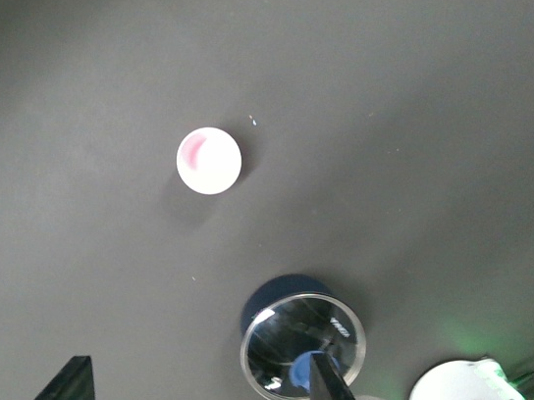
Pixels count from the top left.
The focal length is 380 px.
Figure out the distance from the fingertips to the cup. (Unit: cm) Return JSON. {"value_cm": 36.5}
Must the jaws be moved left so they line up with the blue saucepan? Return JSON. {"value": false}
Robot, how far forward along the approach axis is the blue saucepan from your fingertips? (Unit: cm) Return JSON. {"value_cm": 34.6}
